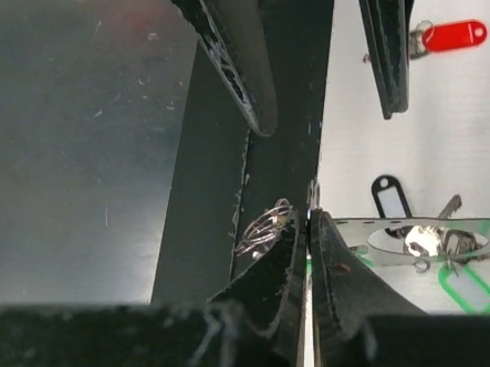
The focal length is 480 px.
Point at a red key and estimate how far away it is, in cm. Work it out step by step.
Location: (458, 34)
Edges: (423, 40), (487, 31)
Apparent size = √((487 − 423)² + (40 − 31)²) = 65 px
Physical size ≈ 4.9 cm
Distance from the camera = focal length × physical size / apparent size = 480 × 4.9 / 65 = 36.2 cm
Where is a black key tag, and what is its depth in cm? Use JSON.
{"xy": [393, 206], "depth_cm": 34.5}
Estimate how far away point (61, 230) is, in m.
0.425
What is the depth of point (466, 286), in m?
0.318
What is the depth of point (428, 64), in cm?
36.8
